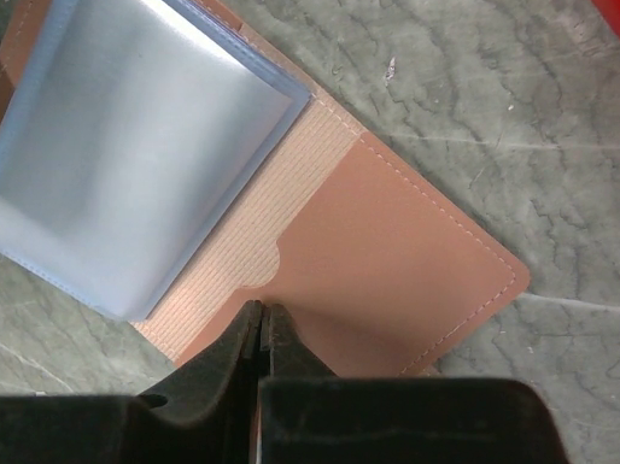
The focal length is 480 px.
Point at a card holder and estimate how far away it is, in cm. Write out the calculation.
Pixel: (146, 112)
Edge pixels: (24, 73), (219, 216)
Size in pixels = sqrt((219 - 24)^2 + (216 - 73)^2) = 242 px
Real size ≈ 6.7 cm
Distance from the camera = focal length * real size / size in pixels = 480 * 6.7 / 242 = 13.3 cm
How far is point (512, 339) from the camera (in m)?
0.136
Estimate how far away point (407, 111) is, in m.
0.123
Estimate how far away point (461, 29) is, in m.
0.114
